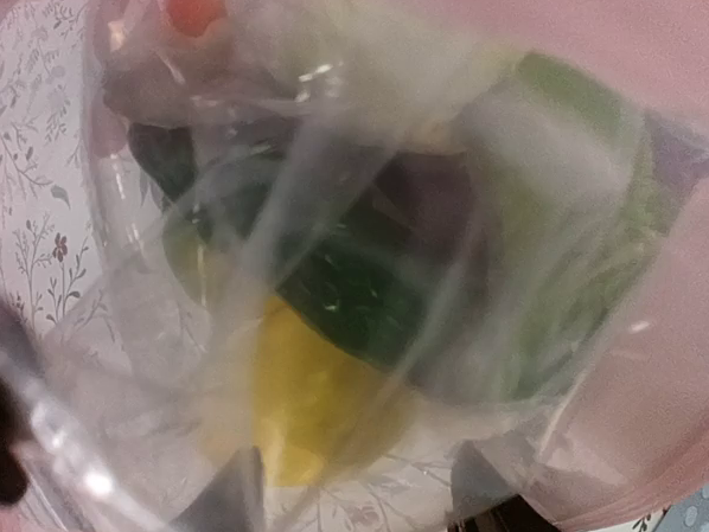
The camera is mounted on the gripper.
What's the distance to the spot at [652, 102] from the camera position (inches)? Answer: 5.9 inches.
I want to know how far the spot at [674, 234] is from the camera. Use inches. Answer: 5.8 inches.
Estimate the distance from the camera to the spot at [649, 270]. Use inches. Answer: 5.9 inches.
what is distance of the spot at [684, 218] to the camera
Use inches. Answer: 5.7 inches.
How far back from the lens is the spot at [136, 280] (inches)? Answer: 8.3 inches.
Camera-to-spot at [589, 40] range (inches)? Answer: 6.1 inches.
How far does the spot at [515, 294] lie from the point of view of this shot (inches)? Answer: 6.0 inches.
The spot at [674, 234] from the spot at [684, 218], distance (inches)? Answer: 0.4 inches.
